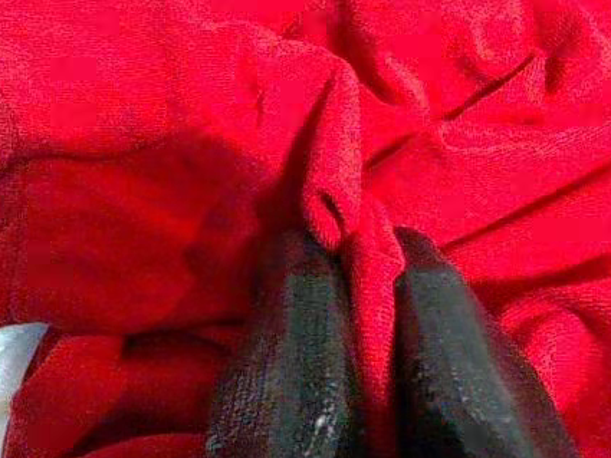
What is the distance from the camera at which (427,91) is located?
108mm

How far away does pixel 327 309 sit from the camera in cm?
6.6

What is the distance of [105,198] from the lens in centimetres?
9.9

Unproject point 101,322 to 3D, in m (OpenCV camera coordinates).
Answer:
(-0.034, 0.016, 0.097)

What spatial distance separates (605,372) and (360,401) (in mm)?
43

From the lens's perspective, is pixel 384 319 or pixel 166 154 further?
pixel 166 154

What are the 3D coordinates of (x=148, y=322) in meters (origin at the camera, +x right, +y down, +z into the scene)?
(-0.026, 0.016, 0.097)

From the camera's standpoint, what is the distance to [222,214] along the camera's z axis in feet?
0.32

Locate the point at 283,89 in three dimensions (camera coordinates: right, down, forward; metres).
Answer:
(-0.004, -0.024, 0.098)

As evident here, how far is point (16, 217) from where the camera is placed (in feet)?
0.32

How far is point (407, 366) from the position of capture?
0.208 feet

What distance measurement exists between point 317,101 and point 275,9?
3.6cm

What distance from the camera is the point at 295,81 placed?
0.10 metres

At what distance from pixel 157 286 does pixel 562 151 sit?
7.1cm

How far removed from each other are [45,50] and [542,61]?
90mm

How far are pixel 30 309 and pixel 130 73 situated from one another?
0.142 feet

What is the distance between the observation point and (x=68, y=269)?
0.10 meters

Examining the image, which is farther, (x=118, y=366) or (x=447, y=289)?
(x=118, y=366)

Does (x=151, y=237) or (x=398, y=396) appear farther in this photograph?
(x=151, y=237)

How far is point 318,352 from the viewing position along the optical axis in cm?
6.2
